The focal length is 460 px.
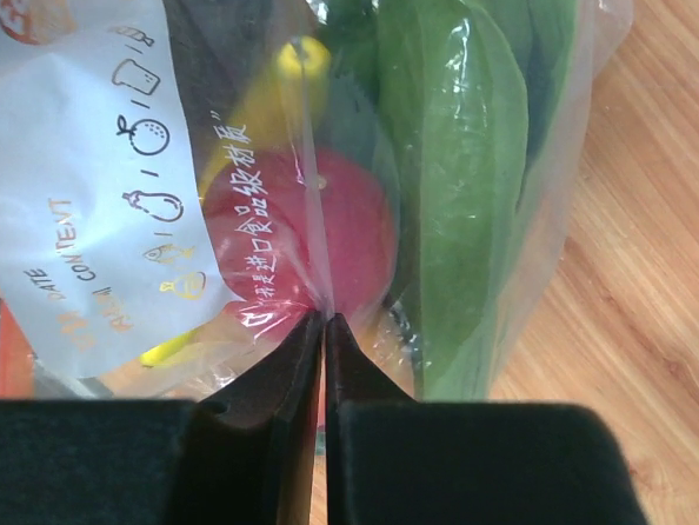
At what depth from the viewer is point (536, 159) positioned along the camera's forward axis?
19.8cm

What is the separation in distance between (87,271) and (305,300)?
64 millimetres

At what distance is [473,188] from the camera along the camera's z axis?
0.525 ft

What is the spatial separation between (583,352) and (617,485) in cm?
24.1

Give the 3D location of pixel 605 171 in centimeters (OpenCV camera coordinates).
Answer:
(11.9, -4.2, 21.2)

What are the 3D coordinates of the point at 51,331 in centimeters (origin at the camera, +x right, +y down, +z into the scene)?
(-7.7, 1.8, 11.6)

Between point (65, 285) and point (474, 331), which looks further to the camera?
point (474, 331)

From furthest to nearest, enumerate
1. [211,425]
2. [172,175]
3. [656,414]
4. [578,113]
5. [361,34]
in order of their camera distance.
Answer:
[656,414]
[578,113]
[361,34]
[172,175]
[211,425]

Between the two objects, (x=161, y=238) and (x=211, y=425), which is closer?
(x=211, y=425)

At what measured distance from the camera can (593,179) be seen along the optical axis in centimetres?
21.4

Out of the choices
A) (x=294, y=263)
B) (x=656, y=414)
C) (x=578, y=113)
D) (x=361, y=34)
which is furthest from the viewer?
(x=656, y=414)

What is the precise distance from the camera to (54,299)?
0.11 metres

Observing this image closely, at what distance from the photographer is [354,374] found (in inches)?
3.63

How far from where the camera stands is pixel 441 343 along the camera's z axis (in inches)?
7.37

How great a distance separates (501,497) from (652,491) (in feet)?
1.04

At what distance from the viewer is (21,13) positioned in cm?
11.0

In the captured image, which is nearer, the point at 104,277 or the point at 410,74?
the point at 104,277

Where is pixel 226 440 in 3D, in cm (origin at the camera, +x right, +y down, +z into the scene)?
(-1.2, 1.7, 4.3)

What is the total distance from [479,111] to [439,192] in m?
0.03

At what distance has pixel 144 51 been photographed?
11.2 centimetres

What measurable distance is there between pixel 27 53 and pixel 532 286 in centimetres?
21.7

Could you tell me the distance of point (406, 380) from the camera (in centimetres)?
19.5

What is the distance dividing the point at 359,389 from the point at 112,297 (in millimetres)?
74
